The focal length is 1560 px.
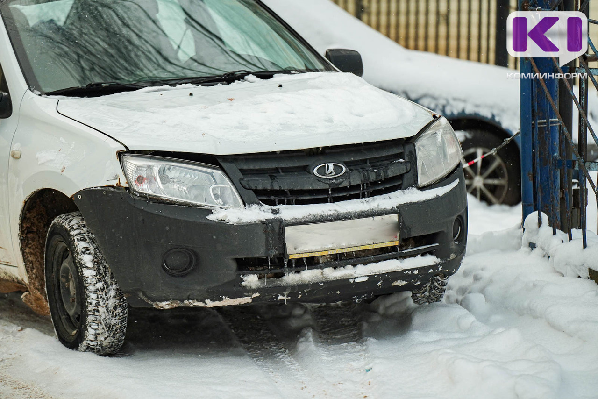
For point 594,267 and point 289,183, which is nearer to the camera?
point 289,183

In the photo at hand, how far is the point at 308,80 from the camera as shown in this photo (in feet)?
26.4

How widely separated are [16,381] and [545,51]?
3.89m

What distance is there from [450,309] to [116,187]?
202cm

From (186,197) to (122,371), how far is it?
0.85 metres

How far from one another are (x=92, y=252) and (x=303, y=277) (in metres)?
0.94

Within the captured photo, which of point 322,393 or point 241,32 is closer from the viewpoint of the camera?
point 322,393

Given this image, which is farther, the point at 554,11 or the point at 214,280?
the point at 554,11

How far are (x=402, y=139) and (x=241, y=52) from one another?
215 cm

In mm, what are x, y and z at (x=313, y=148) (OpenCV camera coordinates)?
(58, -208, 6336)

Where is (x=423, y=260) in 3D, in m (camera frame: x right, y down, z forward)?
(0.53, 0.26, 6.71)

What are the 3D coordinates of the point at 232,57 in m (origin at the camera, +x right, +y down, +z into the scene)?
(-0.36, -0.78, 8.52)

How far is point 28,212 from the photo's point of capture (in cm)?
725

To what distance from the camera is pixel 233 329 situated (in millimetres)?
7770

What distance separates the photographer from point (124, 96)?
730 cm

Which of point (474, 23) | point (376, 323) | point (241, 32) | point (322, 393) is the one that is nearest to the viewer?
point (322, 393)

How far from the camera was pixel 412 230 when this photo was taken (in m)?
6.53

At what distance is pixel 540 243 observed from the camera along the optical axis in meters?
8.73

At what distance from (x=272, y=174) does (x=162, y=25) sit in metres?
2.59

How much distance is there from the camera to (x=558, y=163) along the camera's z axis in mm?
8852

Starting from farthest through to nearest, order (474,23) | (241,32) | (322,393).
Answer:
(474,23) > (241,32) > (322,393)

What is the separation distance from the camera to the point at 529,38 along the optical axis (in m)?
8.93

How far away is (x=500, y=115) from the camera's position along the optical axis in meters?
13.2
